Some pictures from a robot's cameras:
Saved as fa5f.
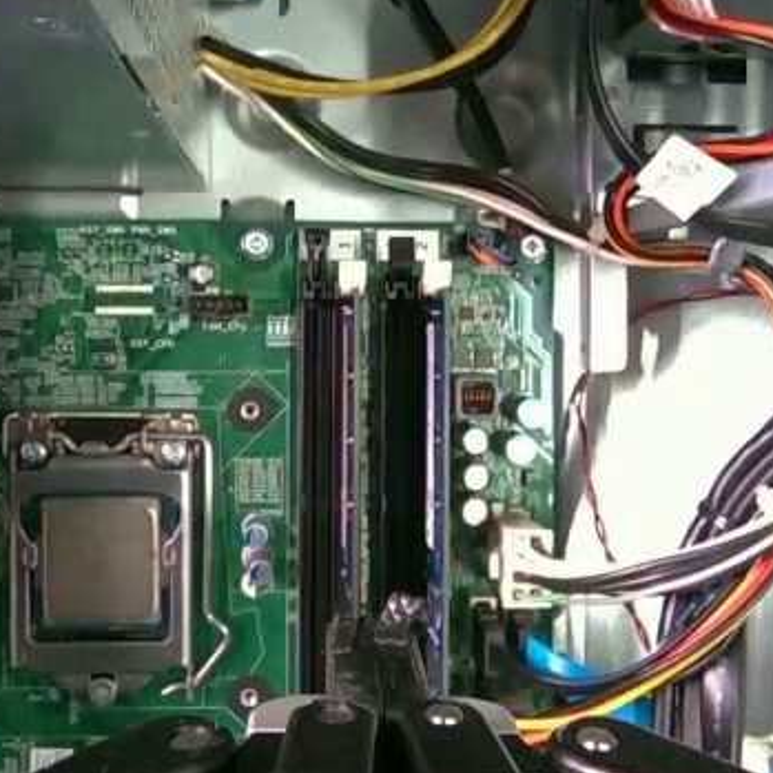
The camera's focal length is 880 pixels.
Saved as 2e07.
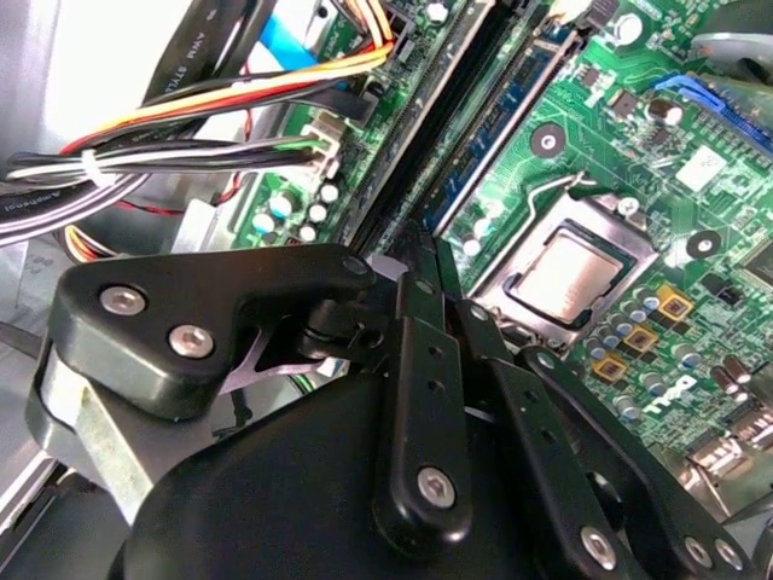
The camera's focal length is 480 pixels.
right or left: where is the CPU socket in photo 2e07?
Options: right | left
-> right
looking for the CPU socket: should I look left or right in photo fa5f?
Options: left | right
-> left
